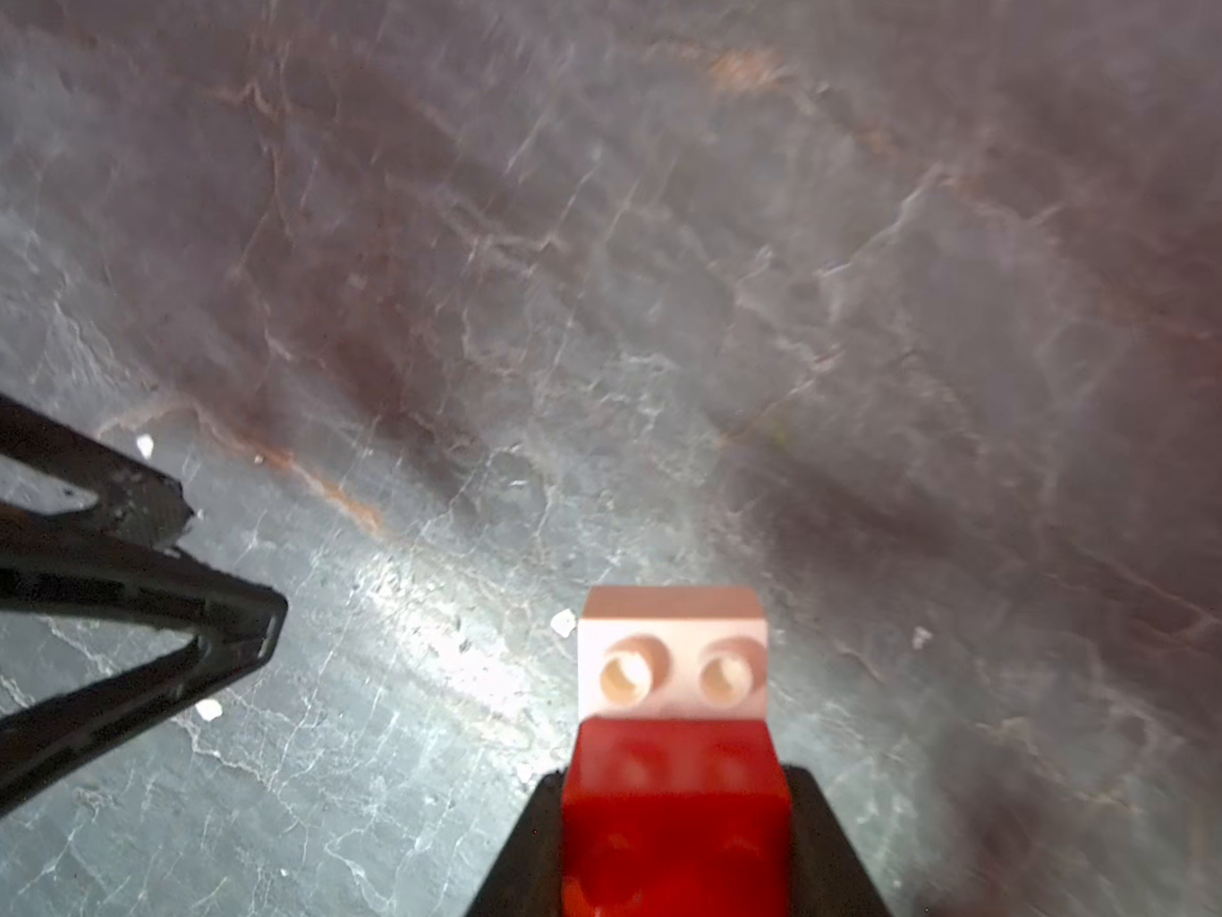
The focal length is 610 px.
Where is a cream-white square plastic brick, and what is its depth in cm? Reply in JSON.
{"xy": [667, 642], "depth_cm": 9.9}
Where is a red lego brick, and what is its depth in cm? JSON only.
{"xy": [674, 787], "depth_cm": 8.3}
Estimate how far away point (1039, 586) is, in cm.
17.1
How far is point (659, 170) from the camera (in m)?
0.179
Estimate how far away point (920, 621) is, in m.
0.173
